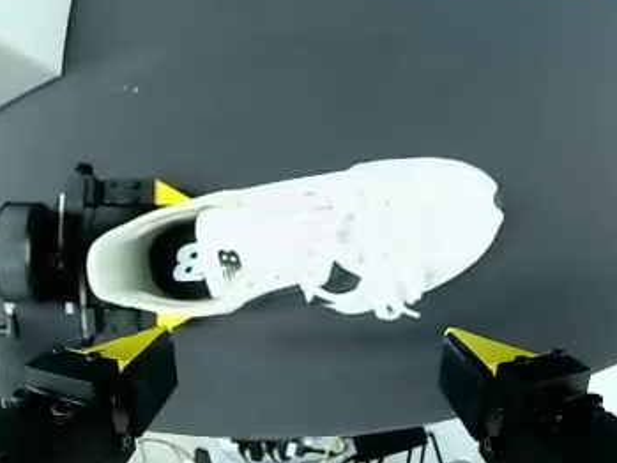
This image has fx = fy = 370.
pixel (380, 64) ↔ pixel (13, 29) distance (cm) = 37.9
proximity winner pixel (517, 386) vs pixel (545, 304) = pixel (517, 386)
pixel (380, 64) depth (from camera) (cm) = 30.0
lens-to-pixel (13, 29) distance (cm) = 25.3
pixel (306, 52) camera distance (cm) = 30.8
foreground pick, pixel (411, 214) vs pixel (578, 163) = pixel (411, 214)
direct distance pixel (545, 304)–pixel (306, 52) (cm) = 31.3
